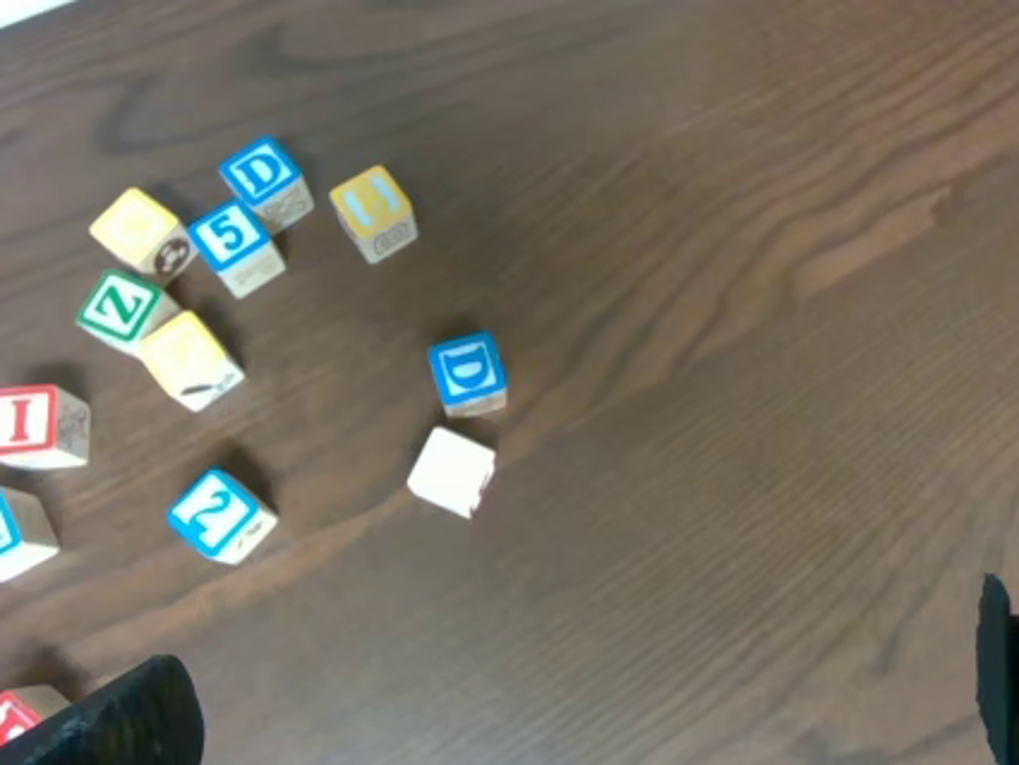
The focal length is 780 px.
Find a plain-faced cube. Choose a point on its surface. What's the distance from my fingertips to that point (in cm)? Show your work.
Where the fingertips would meet: at (571, 714), depth ≈ 9.5 cm
Plain-faced cube: at (449, 471), depth ≈ 35.6 cm
Ahead = object depth − fingertip depth = 35.6 − 9.5 = 26.1 cm
Right of the fingertips ≈ -5.6 cm
Down from the fingertips ≈ -1.5 cm
Distance = √(ahead² + right² + down²) = √(26.1² + (-5.6)² + (-1.5)²) = 26.7 cm
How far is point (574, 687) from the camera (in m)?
0.366
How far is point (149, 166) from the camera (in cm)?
42.4
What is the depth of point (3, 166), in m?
0.418
